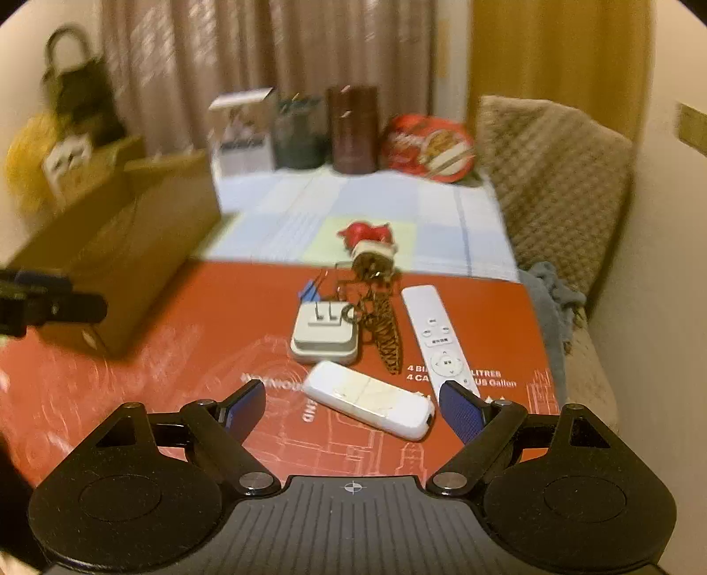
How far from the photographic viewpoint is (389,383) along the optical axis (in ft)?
0.98

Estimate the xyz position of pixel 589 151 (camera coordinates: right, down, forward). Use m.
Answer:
(0.556, -0.360, 0.564)

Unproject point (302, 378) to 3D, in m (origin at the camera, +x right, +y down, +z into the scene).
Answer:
(-0.047, 0.069, 0.307)

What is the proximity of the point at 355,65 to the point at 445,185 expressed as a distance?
3.464ft

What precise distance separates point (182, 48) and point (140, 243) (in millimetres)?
1648

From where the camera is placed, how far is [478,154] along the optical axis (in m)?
0.65

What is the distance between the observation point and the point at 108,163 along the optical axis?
3.118 ft

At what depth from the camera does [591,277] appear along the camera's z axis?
74.0 centimetres

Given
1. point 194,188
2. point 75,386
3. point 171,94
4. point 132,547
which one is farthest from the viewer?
point 171,94

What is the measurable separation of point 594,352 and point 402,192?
0.64m

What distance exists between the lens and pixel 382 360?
1.043ft

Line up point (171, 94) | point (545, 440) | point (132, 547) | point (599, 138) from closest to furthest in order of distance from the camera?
point (132, 547), point (545, 440), point (599, 138), point (171, 94)

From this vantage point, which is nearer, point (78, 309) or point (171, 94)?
point (78, 309)

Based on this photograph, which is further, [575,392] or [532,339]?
[575,392]

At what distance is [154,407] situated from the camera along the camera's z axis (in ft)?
0.92

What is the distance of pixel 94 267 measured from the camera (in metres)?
0.28

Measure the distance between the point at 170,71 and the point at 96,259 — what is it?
1712 millimetres

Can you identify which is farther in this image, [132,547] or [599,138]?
[599,138]

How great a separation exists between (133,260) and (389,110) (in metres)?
1.41

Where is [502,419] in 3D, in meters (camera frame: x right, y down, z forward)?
(0.041, 0.031, 0.080)

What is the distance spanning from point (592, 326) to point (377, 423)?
0.94 m

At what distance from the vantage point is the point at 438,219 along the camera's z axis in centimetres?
51.7

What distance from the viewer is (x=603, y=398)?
0.59 meters
